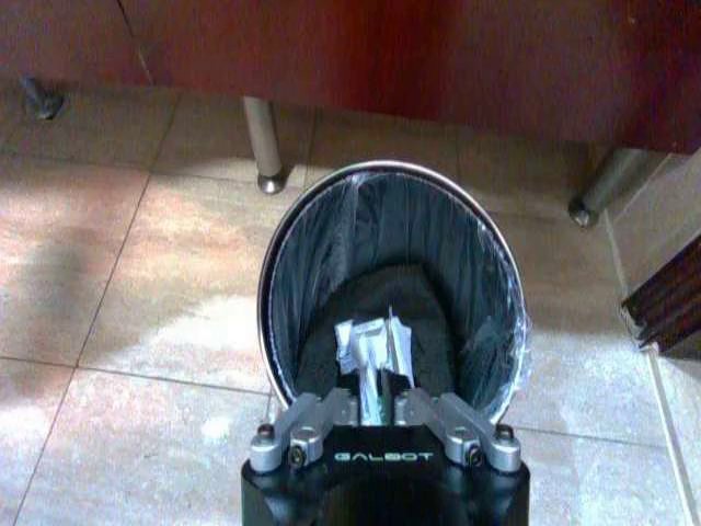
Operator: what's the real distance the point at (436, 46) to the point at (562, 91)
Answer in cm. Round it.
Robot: 18
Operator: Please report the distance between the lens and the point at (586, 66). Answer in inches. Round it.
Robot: 17
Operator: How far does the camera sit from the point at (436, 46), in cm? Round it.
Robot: 44
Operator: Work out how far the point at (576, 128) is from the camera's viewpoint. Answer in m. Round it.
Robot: 0.50
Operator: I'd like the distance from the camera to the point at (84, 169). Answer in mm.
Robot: 712
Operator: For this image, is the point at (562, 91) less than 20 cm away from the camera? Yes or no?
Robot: no
